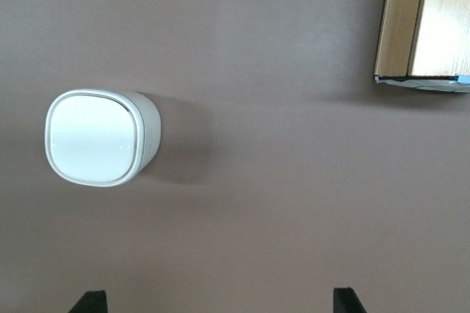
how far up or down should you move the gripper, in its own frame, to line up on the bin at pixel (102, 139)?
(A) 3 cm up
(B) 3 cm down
A
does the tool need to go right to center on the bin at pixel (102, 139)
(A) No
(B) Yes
A
